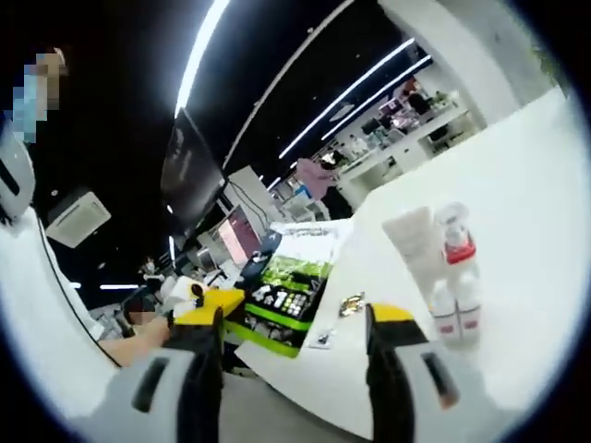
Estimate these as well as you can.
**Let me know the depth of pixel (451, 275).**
Approximately 14.2cm.

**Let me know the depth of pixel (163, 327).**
Approximately 19.1cm.

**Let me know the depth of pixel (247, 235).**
Approximately 74.0cm.

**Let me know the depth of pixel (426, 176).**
Approximately 71.1cm.

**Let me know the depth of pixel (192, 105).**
Approximately 195.2cm.

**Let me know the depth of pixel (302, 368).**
Approximately 29.4cm.

